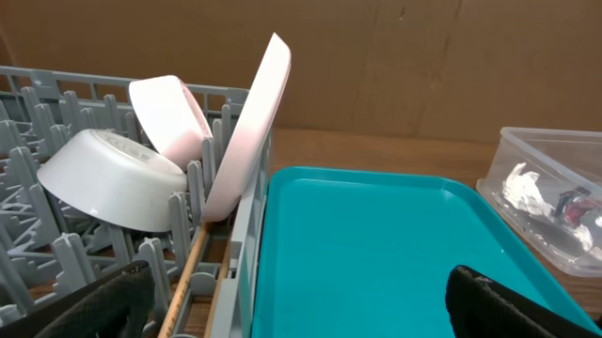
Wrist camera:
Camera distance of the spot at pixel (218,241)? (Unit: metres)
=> 0.311 m
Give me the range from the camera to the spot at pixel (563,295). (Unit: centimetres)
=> 29.8 cm
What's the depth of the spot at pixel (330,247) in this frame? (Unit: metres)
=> 0.339 m
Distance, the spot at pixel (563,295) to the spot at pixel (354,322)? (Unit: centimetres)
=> 21.6 cm
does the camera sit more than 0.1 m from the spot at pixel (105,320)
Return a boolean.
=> False
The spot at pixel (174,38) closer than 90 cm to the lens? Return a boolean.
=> True
